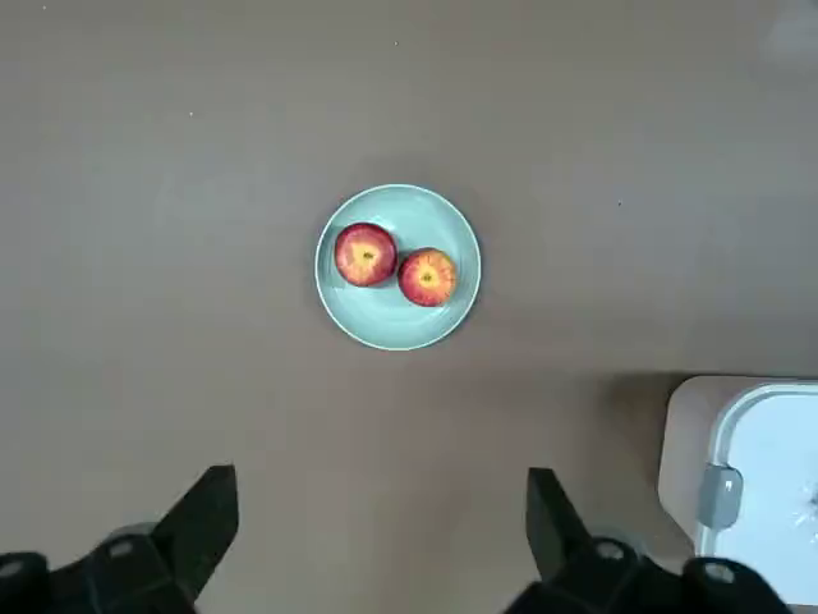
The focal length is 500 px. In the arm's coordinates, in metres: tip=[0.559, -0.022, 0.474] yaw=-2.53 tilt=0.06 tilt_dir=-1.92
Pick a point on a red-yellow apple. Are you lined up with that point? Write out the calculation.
Red-yellow apple: at (364, 246)
Spot straight below the gripper: (393, 320)
Offset right in the image ≈ -0.030 m
Offset up in the image ≈ 0.088 m
Image right, in the arm's axes = (cos(yaw), sin(yaw)) = (cos(-2.53), sin(-2.53)) = (-0.819, -0.574)
Image up, in the arm's axes = (-sin(yaw), cos(yaw)) = (0.574, -0.819)
Move = offset right × image right + offset up × image up = -0.030 × (-0.819, -0.574) + 0.088 × (0.574, -0.819) = (0.075, -0.055) m
Target = tip + move = (0.559, -0.022) + (0.075, -0.055) = (0.634, -0.077) m
Distance to move = √(0.075² + (-0.055)²) = 0.093 m
Lined up (within 0.02 m)? 0.093 ≥ 0.02, so no
